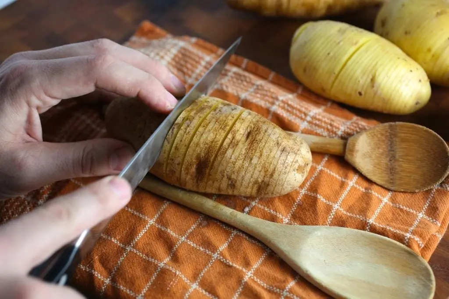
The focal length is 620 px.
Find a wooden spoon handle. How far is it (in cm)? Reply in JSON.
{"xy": [204, 205], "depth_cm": 40.2}
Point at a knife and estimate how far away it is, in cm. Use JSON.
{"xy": [129, 173], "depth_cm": 35.7}
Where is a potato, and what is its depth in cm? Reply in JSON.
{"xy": [216, 148], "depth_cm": 39.2}
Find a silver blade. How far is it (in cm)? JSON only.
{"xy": [163, 129], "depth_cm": 38.9}
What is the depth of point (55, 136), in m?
0.456
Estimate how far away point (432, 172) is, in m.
0.414
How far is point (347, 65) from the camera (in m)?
0.453
